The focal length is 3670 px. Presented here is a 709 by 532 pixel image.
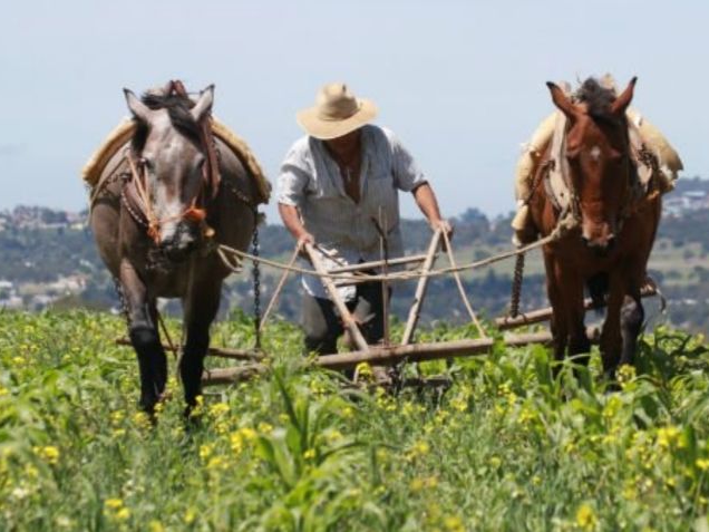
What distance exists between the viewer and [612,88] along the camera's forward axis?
23131mm

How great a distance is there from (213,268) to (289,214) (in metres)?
2.16

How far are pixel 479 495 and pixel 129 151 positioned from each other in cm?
699

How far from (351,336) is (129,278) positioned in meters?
1.89

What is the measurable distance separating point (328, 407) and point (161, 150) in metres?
4.84

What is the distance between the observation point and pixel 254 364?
21.9m

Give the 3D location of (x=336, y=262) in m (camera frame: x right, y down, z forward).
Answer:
(-0.13, -0.02, 25.08)

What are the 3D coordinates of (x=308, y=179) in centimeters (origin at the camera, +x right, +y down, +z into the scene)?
(-32, -61, 2567)

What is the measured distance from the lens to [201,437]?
19.7 meters

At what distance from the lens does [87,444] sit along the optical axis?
17.1 meters

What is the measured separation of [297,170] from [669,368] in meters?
3.13

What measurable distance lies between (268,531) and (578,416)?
4.45m

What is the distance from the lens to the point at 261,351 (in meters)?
22.9

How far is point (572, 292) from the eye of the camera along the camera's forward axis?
24.1m

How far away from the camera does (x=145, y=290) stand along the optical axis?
73.6ft

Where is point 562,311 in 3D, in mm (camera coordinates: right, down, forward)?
(1407, 309, 24865)

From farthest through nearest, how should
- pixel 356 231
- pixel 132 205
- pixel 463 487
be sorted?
pixel 356 231 → pixel 132 205 → pixel 463 487

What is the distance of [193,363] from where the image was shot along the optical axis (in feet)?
75.6

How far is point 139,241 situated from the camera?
22.1m

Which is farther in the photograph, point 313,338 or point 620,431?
point 313,338

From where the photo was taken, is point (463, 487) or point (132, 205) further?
point (132, 205)

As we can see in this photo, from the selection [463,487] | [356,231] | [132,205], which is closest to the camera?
[463,487]
